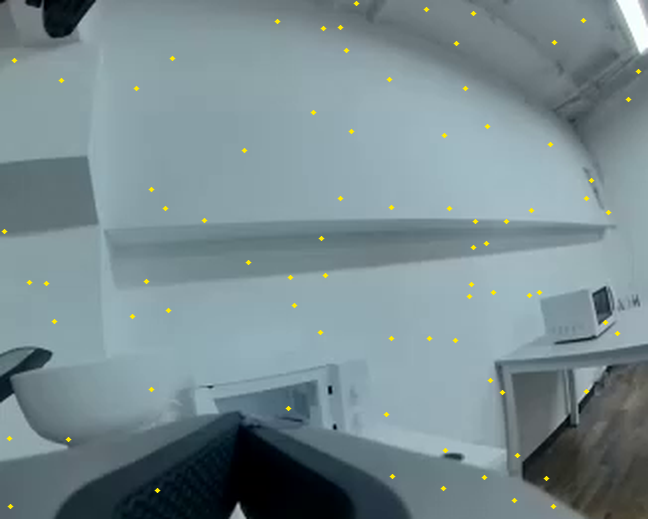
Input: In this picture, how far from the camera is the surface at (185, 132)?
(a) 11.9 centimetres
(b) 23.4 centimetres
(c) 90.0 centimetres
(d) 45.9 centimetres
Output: c
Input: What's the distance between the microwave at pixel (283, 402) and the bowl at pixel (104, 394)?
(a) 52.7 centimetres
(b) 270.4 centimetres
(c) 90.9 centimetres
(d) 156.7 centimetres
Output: c
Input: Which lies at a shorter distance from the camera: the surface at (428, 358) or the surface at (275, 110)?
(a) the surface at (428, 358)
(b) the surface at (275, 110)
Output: b
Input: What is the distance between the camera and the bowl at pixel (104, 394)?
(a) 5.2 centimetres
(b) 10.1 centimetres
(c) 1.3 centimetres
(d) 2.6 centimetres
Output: b
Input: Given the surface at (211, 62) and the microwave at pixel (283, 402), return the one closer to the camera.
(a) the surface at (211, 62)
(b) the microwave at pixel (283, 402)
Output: b
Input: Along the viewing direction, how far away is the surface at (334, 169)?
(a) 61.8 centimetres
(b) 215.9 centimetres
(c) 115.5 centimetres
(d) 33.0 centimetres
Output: c
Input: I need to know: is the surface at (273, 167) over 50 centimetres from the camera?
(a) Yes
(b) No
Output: a
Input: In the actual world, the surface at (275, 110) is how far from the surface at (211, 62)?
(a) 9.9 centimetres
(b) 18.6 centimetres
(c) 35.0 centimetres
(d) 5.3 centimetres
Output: c
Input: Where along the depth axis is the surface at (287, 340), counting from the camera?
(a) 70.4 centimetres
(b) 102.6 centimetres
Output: b
